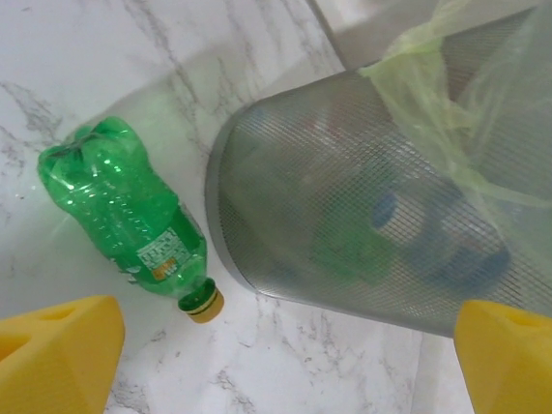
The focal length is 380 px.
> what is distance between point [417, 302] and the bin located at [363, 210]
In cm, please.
roughly 6.9 cm
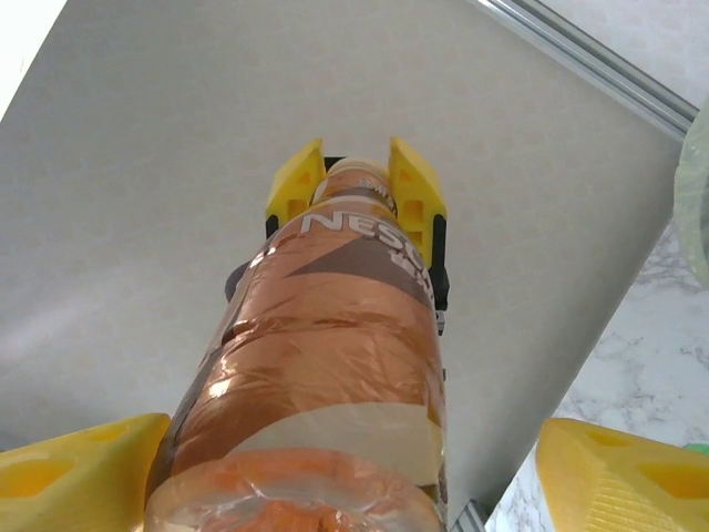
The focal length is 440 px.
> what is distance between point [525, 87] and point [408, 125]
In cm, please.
roughly 20.5 cm
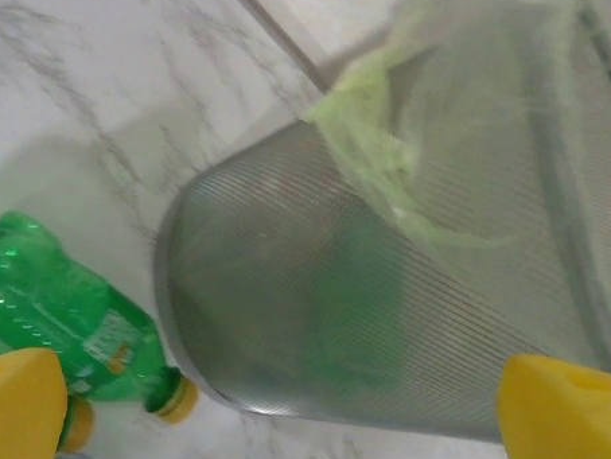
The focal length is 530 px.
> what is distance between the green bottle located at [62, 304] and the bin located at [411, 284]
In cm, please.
roughly 17.5 cm
